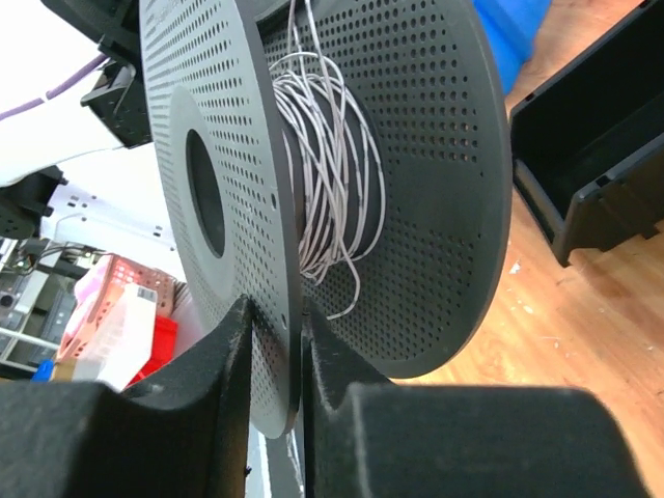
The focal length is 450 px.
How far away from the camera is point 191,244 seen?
0.727ft

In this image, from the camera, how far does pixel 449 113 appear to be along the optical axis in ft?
0.47

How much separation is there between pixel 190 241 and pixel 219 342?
5.36 inches

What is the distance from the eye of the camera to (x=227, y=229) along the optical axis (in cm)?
15.3

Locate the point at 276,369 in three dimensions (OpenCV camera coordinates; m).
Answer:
(-0.016, 0.035, 0.129)

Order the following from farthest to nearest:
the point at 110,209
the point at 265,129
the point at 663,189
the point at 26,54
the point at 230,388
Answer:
the point at 26,54 → the point at 110,209 → the point at 663,189 → the point at 265,129 → the point at 230,388

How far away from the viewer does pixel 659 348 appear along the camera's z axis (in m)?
0.30

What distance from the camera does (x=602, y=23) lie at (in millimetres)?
448

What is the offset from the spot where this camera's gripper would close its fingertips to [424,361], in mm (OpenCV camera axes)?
(51, 23, 19)

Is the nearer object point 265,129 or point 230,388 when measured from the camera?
point 230,388

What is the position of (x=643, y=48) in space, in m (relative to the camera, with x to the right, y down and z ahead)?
(0.229, -0.148, 0.342)

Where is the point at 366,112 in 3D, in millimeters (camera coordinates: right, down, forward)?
(13, -52, 172)

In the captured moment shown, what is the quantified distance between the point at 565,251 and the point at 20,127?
1.570 feet

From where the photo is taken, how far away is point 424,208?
0.523 ft

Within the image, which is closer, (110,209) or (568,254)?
(568,254)

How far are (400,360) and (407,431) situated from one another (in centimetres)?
14.7

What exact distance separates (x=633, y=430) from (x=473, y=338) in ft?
0.44

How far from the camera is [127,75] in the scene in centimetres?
34.1

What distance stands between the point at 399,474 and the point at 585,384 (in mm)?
349

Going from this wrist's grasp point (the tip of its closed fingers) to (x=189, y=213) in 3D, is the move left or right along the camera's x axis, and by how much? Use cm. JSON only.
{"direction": "left", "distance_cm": 5.2}

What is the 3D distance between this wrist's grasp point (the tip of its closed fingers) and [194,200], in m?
0.08

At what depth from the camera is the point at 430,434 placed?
3.2cm

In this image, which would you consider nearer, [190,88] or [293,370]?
[293,370]

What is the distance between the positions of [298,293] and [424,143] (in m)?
0.07

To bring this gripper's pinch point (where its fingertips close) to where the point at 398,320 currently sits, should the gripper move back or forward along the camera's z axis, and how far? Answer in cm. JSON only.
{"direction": "forward", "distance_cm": 2.4}

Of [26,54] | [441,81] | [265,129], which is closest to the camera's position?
[265,129]

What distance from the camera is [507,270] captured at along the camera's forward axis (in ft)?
1.34
